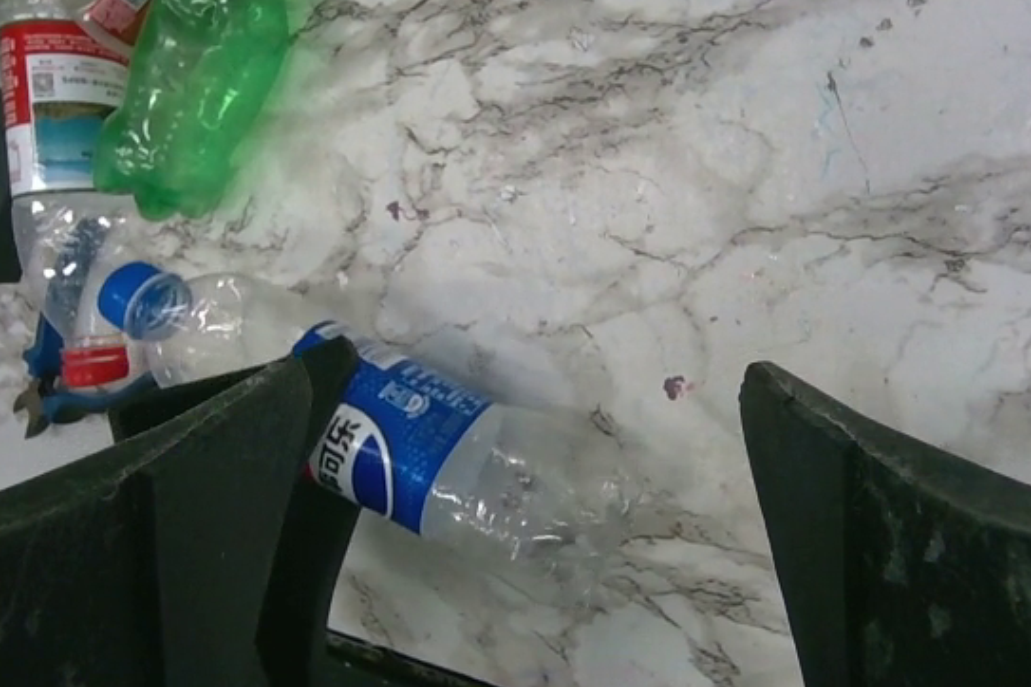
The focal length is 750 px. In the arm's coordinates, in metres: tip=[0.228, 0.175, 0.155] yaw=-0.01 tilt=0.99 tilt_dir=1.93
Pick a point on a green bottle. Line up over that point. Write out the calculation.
Green bottle: at (213, 42)
Where the gripper would land: (724, 345)
Error right in the picture ≈ -0.210 m
Error up in the picture ≈ 0.134 m
Picture right, in the arm's axes = (cos(yaw), sin(yaw)) = (cos(-0.01), sin(-0.01)) = (1.000, -0.010)
Picture up, in the arm's axes = (-sin(yaw), cos(yaw)) = (0.010, 1.000)
Move = error right × picture right + error up × picture up = -0.210 × (1.000, -0.010) + 0.134 × (0.010, 1.000) = (-0.209, 0.136) m
Target = tip + move = (0.228, 0.175) + (-0.209, 0.136) = (0.019, 0.311) m
Distance to move = √((-0.209)² + 0.136²) = 0.249 m
Lined up before the move (within 0.02 m)? 0.249 ≥ 0.02, so no
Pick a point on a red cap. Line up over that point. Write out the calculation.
Red cap: at (92, 365)
Where the gripper would land: (724, 345)
Error right in the picture ≈ -0.335 m
Error up in the picture ≈ -0.014 m
Picture right, in the arm's axes = (cos(yaw), sin(yaw)) = (cos(-0.01), sin(-0.01)) = (1.000, -0.010)
Picture up, in the arm's axes = (-sin(yaw), cos(yaw)) = (0.010, 1.000)
Move = error right × picture right + error up × picture up = -0.335 × (1.000, -0.010) + (-0.014) × (0.010, 1.000) = (-0.335, -0.011) m
Target = tip + move = (0.228, 0.175) + (-0.335, -0.011) = (-0.107, 0.164) m
Distance to move = √((-0.335)² + (-0.011)²) = 0.335 m
Lined up before the move (within 0.02 m)? 0.335 ≥ 0.02, so no
